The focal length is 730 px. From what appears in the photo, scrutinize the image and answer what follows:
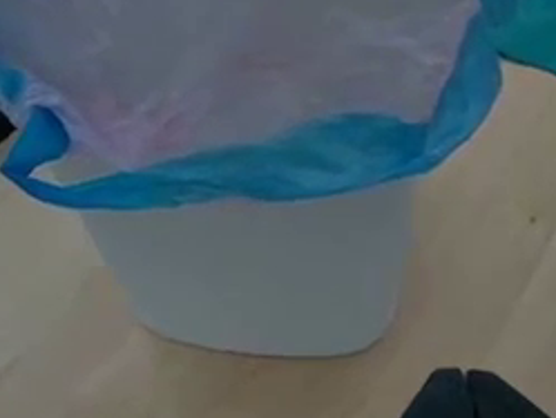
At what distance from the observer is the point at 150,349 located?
1.279 feet

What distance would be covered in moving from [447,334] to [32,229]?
0.825 ft

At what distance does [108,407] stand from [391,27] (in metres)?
0.26

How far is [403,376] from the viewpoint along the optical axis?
1.182 feet

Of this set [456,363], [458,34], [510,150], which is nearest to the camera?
[458,34]

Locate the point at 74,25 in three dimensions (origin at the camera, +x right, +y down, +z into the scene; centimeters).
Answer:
(-5.0, -4.6, 20.0)

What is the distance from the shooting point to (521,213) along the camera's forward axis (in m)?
0.43

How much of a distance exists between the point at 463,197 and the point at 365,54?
0.27 meters

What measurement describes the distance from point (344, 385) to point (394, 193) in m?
0.12

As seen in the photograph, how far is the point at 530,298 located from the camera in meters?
0.38

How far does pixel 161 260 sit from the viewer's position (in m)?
0.32

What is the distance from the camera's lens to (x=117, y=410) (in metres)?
0.37

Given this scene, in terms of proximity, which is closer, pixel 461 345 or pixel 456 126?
pixel 456 126

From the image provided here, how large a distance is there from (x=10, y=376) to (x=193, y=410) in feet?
0.32

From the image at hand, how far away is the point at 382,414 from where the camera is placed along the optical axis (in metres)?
0.35

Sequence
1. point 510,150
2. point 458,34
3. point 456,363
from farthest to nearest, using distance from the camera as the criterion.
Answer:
point 510,150 > point 456,363 > point 458,34

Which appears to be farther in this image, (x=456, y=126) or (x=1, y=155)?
(x=1, y=155)

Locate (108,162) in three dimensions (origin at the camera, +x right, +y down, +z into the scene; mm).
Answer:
(-46, -12, 214)

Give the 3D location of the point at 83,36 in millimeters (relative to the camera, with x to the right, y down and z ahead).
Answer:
(-48, -43, 200)

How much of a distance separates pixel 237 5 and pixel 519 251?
0.914ft

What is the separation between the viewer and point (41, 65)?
0.21m

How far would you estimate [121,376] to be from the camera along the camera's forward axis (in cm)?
38.1
